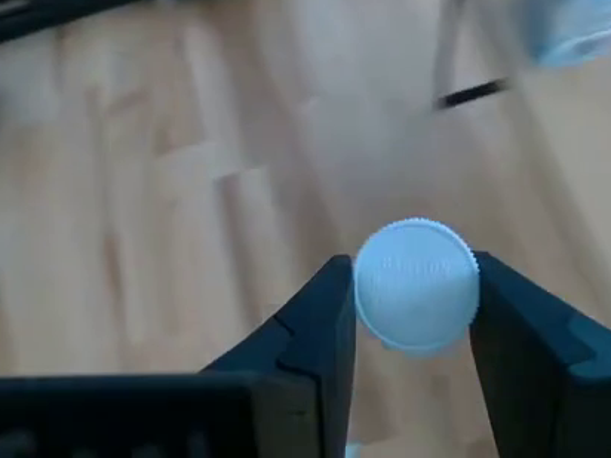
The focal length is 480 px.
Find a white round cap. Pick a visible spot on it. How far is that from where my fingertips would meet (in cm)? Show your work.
Where the fingertips would meet: at (415, 274), depth ≈ 10.9 cm
White round cap: at (414, 264), depth ≈ 9.7 cm
Forward = object depth − fingertip depth = 9.7 − 10.9 = -1.2 cm
Right of the fingertips ≈ -0.1 cm
Down from the fingertips ≈ -0.4 cm
Total distance = √(forward² + right² + down²) = √((-1.2)² + (-0.1)² + (-0.4)²) = 1.3 cm
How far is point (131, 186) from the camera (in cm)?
40.8
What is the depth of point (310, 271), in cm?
37.0
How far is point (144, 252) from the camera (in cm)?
38.7
